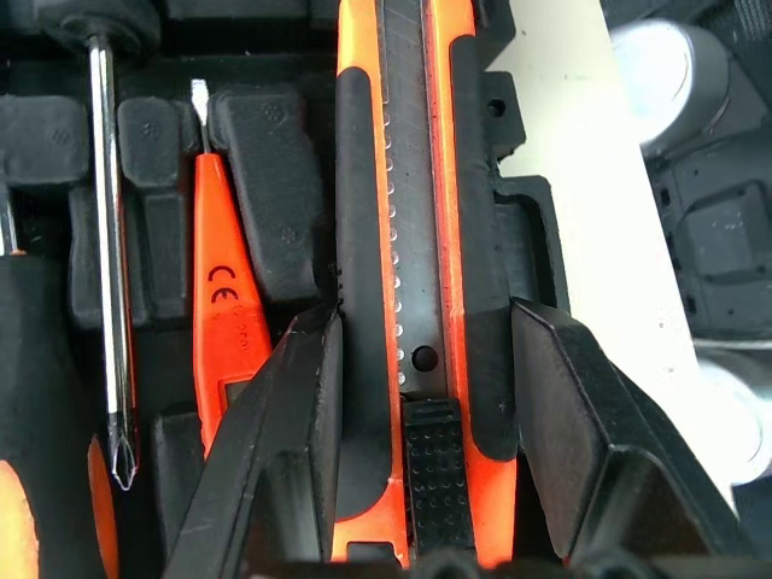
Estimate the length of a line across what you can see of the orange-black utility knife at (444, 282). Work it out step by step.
Actual span ≈ 3.7 cm
Endpoints: (340, 282), (505, 283)
Apparent span = √((505 − 340)² + (283 − 282)²) = 165 px
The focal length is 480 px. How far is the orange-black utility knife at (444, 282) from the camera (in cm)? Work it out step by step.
Distance from the camera = focal length × actual span / apparent span = 480 × 3.7 / 165 = 10.8 cm
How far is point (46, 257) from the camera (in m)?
0.10
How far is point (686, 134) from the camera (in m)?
0.30
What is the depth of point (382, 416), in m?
0.10
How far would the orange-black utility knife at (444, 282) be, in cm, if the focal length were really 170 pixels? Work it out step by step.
Distance from the camera = focal length × actual span / apparent span = 170 × 3.7 / 165 = 3.8 cm
